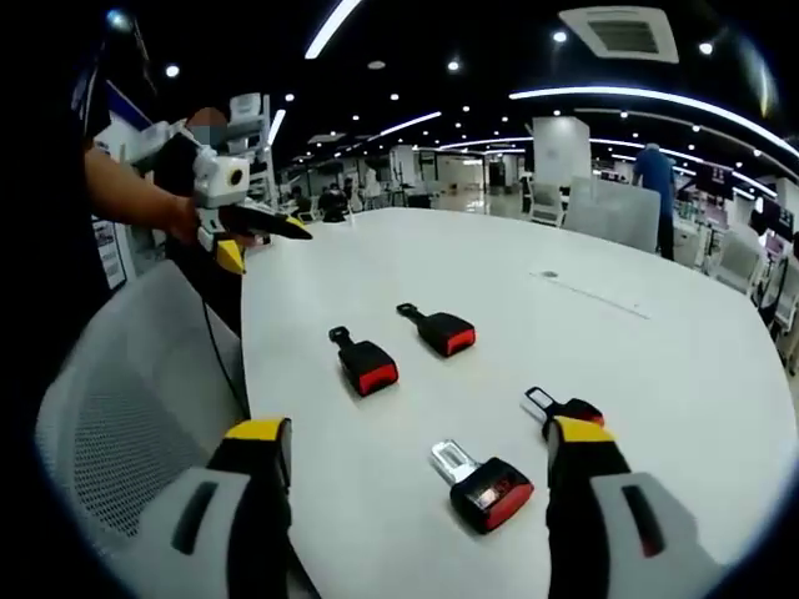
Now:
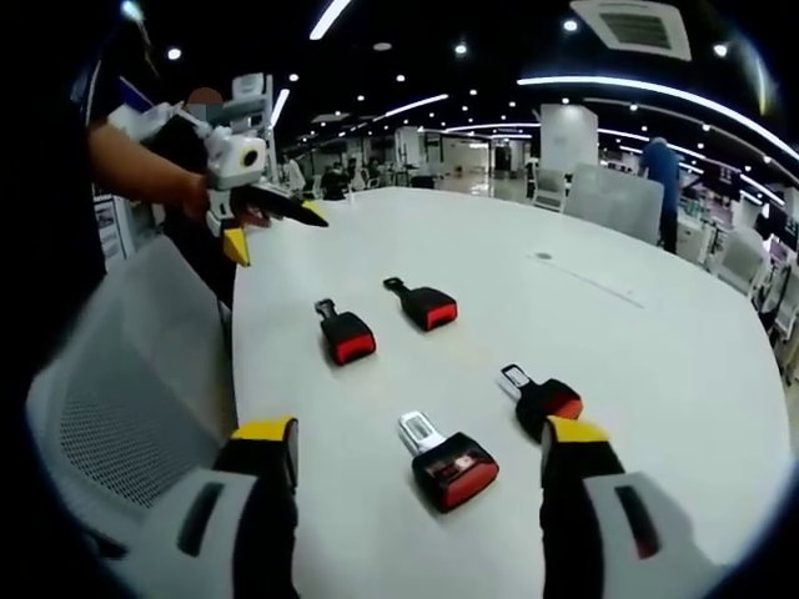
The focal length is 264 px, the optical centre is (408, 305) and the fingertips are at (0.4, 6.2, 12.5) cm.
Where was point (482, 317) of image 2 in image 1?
[498, 339]
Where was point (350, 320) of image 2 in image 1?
[369, 349]
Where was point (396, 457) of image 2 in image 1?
[430, 485]
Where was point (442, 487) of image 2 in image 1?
[483, 511]
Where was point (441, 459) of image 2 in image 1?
[479, 485]
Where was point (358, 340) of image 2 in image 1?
[381, 370]
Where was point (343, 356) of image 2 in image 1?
[366, 387]
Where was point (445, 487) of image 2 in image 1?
[486, 511]
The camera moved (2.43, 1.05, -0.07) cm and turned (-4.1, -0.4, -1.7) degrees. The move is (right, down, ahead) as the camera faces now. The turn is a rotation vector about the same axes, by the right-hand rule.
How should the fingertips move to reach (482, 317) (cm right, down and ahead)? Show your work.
In image 1: (498, 339)
Lens distortion: too large to triangulate
Estimated depth ≈ 34.4 cm
Right of the camera ≈ 9.9 cm
Down from the camera ≈ 1.6 cm
From the fingertips = (right, down, depth) - fingertips = (9.9, 1.6, 34.4) - (0.4, 6.2, 12.5) = (9.5, -4.6, 21.9) cm
Would closing now pinch that exact spot? no
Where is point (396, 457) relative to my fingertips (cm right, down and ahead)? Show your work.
In image 1: (430, 485)
Lens distortion: too large to triangulate
Estimated depth ≈ 18.4 cm
Right of the camera ≈ -0.9 cm
Down from the camera ≈ 12.0 cm
From the fingertips = (right, down, depth) - fingertips = (-0.9, 12.0, 18.4) - (0.4, 6.2, 12.5) = (-1.3, 5.8, 5.9) cm
Would closing now pinch that exact spot? no
